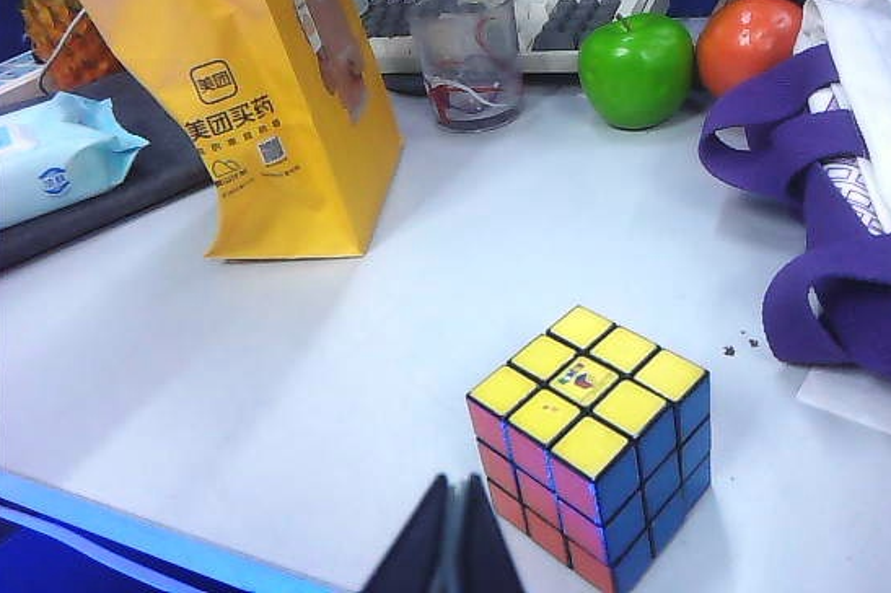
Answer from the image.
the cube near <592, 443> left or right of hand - Right
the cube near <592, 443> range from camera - 22.0 centimeters
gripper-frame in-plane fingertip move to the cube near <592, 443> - Right 2.7 centimeters / down 9.5 centimeters
